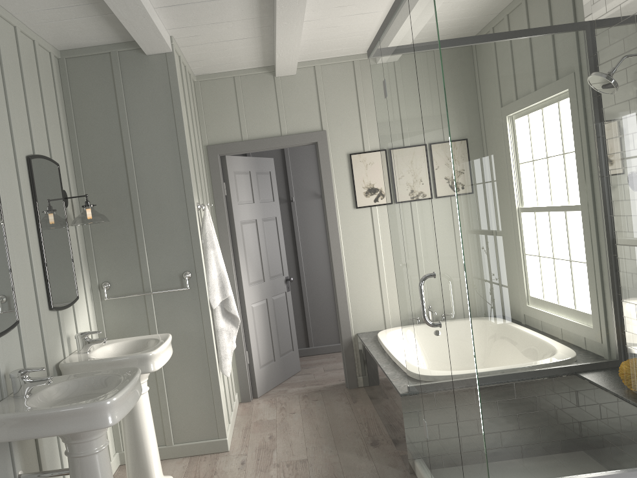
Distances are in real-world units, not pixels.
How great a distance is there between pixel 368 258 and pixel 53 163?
2617 millimetres

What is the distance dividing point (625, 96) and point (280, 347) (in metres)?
3.88

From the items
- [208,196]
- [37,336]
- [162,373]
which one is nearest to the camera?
[37,336]

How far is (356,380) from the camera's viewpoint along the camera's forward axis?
4887 millimetres

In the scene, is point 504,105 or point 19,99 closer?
point 504,105

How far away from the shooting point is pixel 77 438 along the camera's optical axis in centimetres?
232

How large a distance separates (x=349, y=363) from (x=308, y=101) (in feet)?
7.34

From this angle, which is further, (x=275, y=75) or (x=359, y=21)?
(x=275, y=75)

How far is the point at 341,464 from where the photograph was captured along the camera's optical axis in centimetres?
345

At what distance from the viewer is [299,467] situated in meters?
3.45

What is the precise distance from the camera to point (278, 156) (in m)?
6.09

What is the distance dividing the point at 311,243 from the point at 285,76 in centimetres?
197

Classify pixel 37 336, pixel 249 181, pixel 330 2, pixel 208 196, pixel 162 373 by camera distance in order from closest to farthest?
pixel 37 336, pixel 330 2, pixel 162 373, pixel 208 196, pixel 249 181

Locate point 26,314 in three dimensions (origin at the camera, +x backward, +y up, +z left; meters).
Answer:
(-2.70, -0.37, 1.43)

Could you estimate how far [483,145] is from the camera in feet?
6.50

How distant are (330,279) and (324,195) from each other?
62.6 inches

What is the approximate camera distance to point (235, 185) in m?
4.90

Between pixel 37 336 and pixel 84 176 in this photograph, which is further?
pixel 84 176

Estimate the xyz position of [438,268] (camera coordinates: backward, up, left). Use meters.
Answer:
(-2.32, -0.12, -0.47)

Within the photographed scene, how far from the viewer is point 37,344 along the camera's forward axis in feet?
9.12

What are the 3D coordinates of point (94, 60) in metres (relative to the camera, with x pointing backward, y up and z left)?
(-3.66, 1.17, 1.46)

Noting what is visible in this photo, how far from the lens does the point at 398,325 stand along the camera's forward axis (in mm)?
4921

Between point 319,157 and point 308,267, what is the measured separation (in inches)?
66.4
